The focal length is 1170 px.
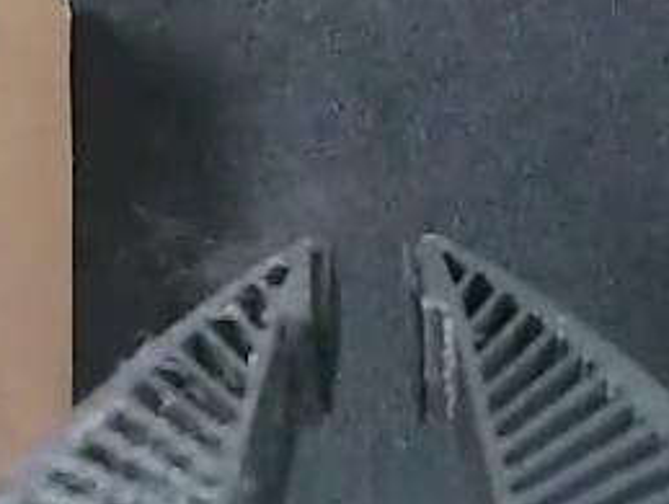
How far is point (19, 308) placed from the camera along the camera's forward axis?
0.583ft

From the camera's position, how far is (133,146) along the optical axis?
0.761 feet

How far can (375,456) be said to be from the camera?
0.655 feet

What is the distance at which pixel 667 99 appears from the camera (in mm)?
216

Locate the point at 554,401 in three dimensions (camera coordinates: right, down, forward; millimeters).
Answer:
(20, 14, 109)

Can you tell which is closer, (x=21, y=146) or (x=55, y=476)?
(x=55, y=476)

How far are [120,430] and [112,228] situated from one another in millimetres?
124

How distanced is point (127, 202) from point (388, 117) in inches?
2.04

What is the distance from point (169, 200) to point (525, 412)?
0.131 m

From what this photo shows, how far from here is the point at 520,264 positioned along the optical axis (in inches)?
8.20

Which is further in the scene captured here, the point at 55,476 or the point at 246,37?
the point at 246,37

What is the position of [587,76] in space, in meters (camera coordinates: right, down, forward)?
(0.049, -0.034, 0.221)

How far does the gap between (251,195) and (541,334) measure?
0.377 feet

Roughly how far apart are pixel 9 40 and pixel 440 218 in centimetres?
8.1

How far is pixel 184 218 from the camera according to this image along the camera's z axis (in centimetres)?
22.4

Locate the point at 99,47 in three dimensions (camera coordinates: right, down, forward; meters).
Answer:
(-0.048, -0.042, 0.242)

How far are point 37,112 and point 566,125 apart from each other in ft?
0.317

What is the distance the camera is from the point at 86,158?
0.233 meters

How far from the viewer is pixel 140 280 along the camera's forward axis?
22.0cm

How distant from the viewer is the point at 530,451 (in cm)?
10.3
